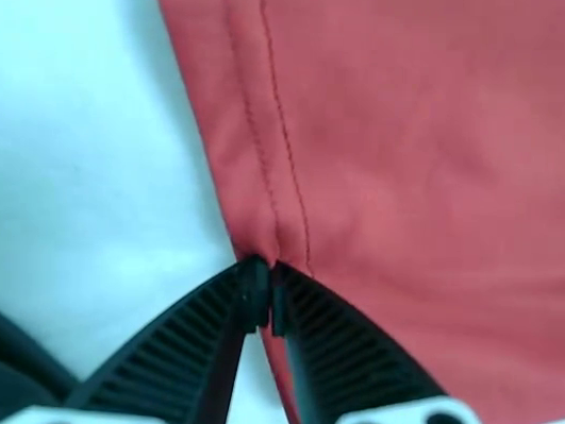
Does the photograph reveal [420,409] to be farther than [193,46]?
No

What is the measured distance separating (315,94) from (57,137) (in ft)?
0.207

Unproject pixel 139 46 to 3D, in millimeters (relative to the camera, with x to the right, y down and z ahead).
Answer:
(-32, -37, 108)

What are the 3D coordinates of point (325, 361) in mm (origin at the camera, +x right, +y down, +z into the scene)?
(8, 29, 93)

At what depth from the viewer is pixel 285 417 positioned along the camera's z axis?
0.168 metres

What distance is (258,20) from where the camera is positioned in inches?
4.21

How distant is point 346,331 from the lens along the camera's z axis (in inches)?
3.97

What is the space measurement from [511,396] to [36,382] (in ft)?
0.502

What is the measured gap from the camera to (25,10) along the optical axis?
0.339 ft

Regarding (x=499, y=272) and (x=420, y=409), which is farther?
(x=499, y=272)

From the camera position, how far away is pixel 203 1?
0.105 metres

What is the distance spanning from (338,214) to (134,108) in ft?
0.188

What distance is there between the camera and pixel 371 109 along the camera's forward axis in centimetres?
11.8

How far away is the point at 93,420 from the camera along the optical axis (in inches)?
2.97

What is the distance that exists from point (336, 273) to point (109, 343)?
0.074 metres

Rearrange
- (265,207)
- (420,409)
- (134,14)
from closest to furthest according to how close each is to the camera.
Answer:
1. (420,409)
2. (134,14)
3. (265,207)

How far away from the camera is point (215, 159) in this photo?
11.9 cm

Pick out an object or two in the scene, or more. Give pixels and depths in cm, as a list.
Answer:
- red shirt (431, 139): 12.2 cm
